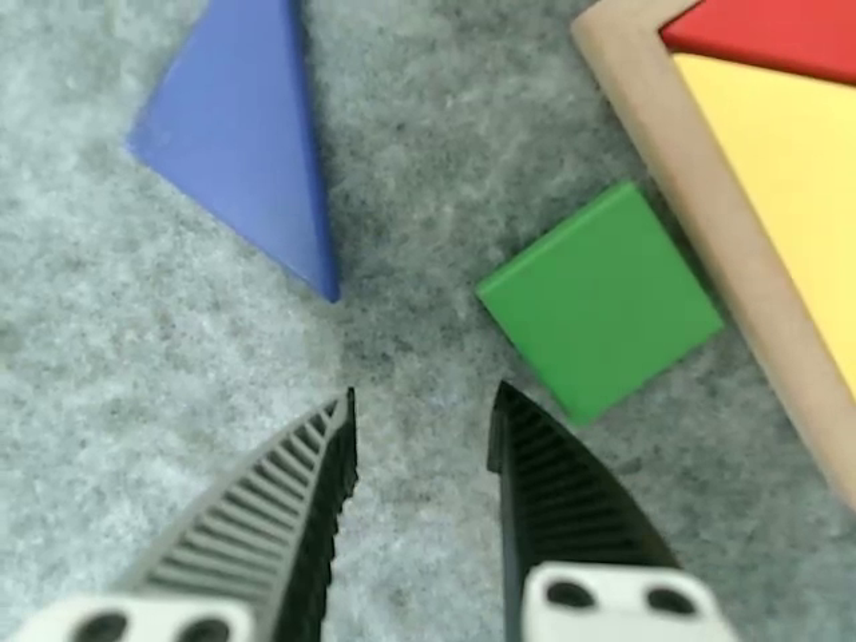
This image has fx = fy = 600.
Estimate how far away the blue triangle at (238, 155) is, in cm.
11.0
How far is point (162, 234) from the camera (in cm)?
12.5
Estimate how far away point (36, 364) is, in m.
0.131
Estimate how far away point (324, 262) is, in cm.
11.7
